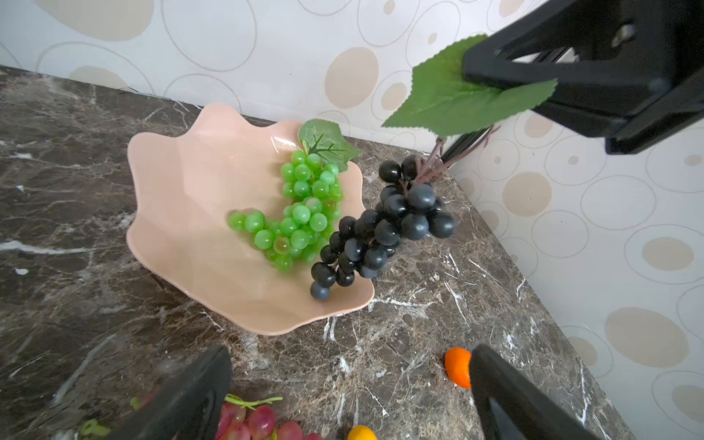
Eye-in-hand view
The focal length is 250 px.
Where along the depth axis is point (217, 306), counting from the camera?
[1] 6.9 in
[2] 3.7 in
[1]
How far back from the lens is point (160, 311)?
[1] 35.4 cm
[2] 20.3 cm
[2]
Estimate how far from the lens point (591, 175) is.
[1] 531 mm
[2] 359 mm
[1]
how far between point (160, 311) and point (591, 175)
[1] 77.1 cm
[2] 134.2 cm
[1]
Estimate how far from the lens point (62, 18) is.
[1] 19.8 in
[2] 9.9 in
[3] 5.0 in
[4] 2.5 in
[2]
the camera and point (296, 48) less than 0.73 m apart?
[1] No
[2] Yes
[2]
